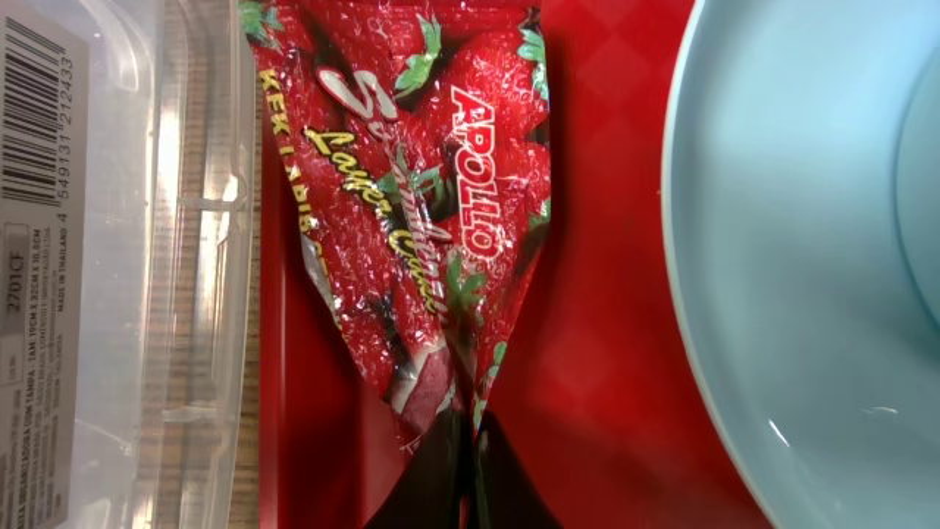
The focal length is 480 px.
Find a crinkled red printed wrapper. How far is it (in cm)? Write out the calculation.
Position in the image: (406, 81)
Edge pixels: (302, 231), (549, 167)
Apparent size = √((549 − 302)² + (231 − 167)²) = 255 px
True size ≈ 5.0 cm
Depth = focal length × true size / apparent size = 480 × 5.0 / 255 = 9.4 cm
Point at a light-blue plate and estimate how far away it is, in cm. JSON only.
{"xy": [801, 162], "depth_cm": 9.6}
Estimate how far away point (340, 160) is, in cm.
9.2
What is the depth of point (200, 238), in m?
0.106
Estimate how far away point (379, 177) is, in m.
0.093
